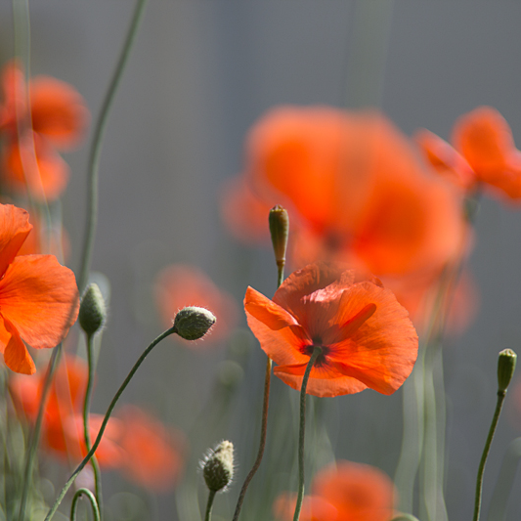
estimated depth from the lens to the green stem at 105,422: 10in
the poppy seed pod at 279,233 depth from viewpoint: 11in
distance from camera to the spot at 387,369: 11in
